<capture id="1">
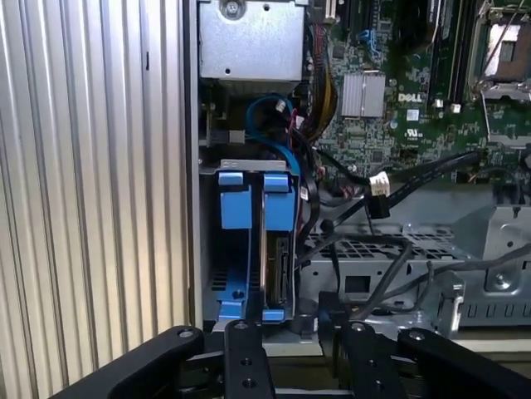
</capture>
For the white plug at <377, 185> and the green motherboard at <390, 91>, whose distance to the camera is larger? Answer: Farther: the green motherboard
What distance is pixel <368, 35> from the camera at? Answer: Looks like 318 millimeters.
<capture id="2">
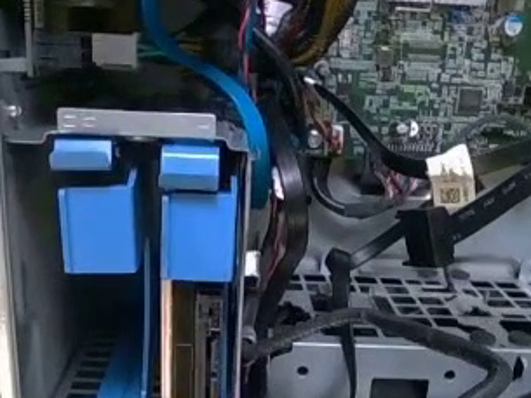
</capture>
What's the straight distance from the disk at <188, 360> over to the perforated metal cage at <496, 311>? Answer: I get 167 millimeters.
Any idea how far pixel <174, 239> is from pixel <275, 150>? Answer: Around 56 millimeters, point to point.
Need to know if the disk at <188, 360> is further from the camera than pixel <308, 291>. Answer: No.
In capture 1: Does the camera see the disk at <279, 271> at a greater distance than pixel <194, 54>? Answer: Yes.
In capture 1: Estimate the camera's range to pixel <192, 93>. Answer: About 195 millimeters from the camera.
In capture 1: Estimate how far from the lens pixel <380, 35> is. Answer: Its depth is about 332 millimeters.
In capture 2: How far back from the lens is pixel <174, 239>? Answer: 197 millimeters.
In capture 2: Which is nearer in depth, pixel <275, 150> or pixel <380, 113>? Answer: Pixel <275, 150>, I think.
